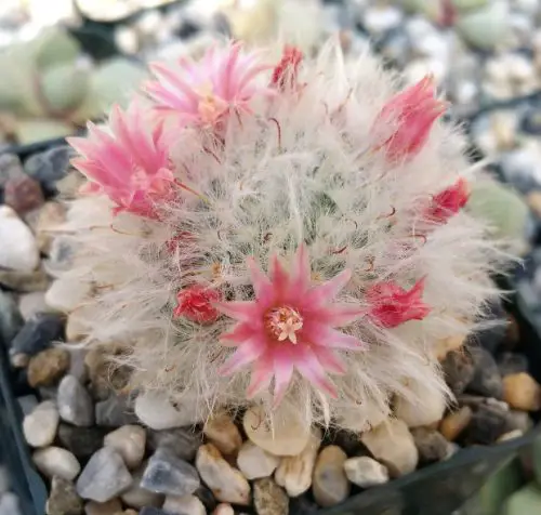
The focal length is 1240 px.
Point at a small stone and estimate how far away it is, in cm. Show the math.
Pixel: (299, 466)
Edges: (286, 490), (319, 430)
Size in pixels = √((319 − 286)² + (490 − 430)²) = 68 px
True size ≈ 1.1 cm
Distance = focal length × true size ÷ size in pixels = 1240 × 1.1 ÷ 68 = 20.1 cm
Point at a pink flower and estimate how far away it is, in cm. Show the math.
Pixel: (289, 328)
Edges: (248, 396), (344, 271)
Size in pixels = √((344 − 248)² + (396 − 271)²) = 158 px
True size ≈ 2.1 cm
Distance = focal length × true size ÷ size in pixels = 1240 × 2.1 ÷ 158 = 16.5 cm
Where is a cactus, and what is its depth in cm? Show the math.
Pixel: (281, 234)
Edges: (83, 195), (492, 286)
Size in pixels = √((492 − 83)² + (286 − 195)²) = 419 px
True size ≈ 6.2 cm
Distance = focal length × true size ÷ size in pixels = 1240 × 6.2 ÷ 419 = 18.3 cm
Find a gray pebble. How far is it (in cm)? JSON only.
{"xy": [170, 475], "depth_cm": 19.2}
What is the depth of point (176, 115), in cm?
18.9
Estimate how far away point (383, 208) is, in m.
0.183
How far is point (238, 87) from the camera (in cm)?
18.9
